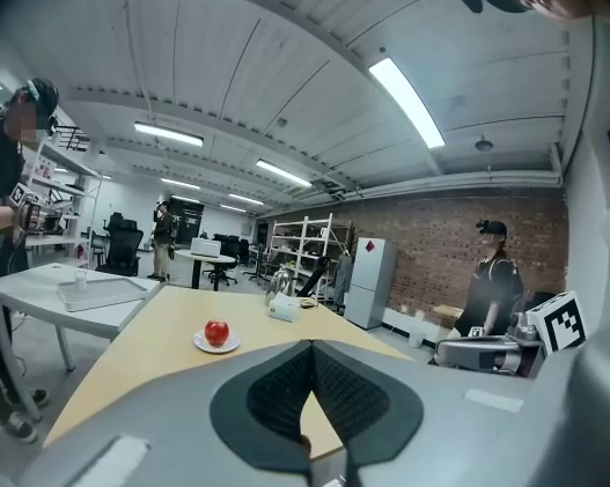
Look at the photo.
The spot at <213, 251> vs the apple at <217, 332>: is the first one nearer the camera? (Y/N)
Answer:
N.
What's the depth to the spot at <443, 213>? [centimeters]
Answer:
I'd say 240.2 cm.
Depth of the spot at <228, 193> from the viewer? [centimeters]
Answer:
526.3 cm from the camera.
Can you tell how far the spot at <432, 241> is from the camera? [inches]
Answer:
Close to 98.3 in.
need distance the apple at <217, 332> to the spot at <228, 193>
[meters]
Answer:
About 5.588 m, straight-line.
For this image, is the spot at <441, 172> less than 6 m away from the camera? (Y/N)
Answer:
Y.
